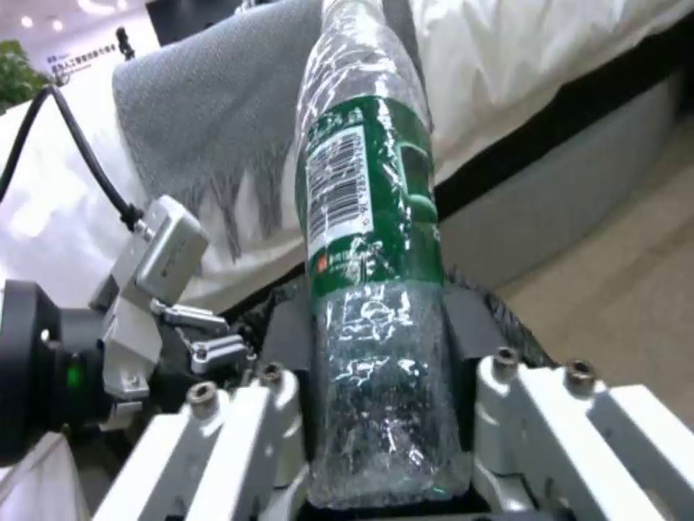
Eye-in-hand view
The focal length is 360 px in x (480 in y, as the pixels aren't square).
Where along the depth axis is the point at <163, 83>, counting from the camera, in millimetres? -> 454mm.
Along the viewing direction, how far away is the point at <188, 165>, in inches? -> 18.7in.
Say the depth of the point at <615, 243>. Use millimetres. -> 813mm.
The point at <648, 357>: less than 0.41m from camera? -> Nope.
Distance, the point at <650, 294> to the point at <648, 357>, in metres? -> 0.142m.
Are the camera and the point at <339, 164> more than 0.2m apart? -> Nope.
